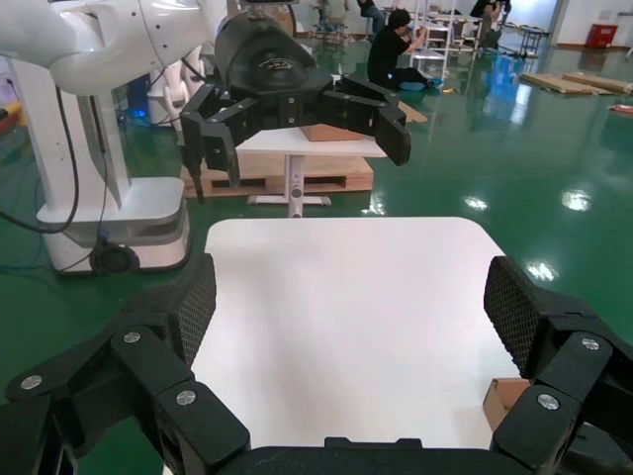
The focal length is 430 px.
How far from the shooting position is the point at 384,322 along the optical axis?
2.326 feet

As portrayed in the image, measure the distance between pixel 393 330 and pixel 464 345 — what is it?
0.112m

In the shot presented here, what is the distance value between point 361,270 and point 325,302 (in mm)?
116

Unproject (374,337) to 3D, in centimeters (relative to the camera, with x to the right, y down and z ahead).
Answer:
(9.2, 15.9, 68.0)

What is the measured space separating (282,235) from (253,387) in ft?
1.307

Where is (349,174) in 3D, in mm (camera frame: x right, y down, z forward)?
(232, -436, 3002)

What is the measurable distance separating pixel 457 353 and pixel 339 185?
2.499 m

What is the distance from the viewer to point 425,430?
0.541 metres

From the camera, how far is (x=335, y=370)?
625 millimetres

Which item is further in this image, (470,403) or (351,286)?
(351,286)

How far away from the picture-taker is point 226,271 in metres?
0.827

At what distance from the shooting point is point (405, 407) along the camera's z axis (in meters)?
0.572

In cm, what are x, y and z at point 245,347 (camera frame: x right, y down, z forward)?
(-10.8, 17.0, 66.4)

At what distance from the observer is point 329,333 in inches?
27.03

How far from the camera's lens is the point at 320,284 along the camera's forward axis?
0.794m

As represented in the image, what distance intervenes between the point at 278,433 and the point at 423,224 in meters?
0.595

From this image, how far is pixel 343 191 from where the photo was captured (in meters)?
3.111

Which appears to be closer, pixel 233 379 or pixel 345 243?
pixel 233 379

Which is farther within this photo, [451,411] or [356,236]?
[356,236]

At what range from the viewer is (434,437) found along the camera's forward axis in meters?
0.533

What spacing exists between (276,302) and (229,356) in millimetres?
137
